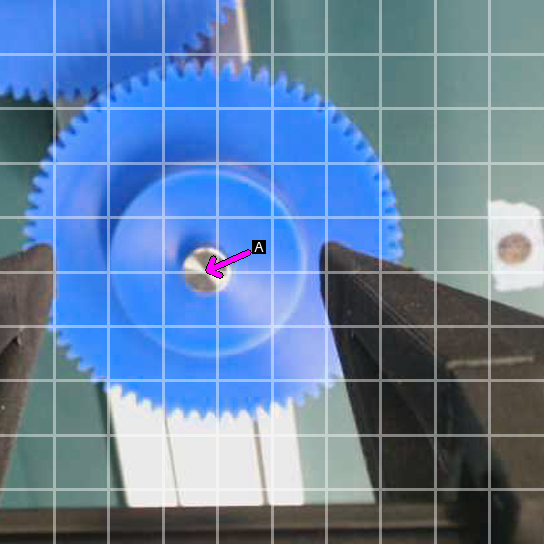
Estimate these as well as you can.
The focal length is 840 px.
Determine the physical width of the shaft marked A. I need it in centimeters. 1.2 cm
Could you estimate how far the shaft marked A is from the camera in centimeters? 21.8 cm
